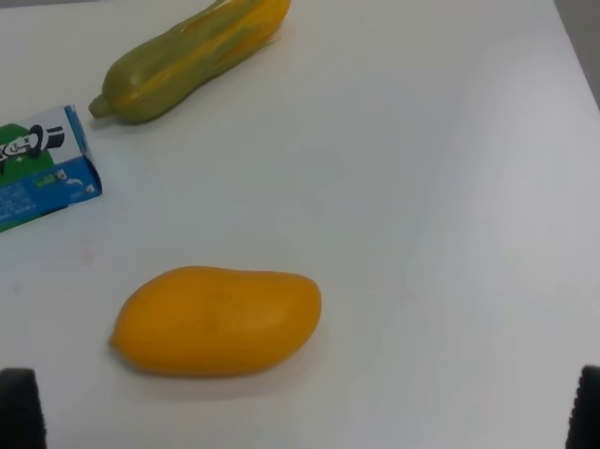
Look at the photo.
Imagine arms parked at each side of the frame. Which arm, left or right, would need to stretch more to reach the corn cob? Right.
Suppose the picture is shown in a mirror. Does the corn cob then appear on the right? Yes.
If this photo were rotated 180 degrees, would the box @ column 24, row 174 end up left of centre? No.
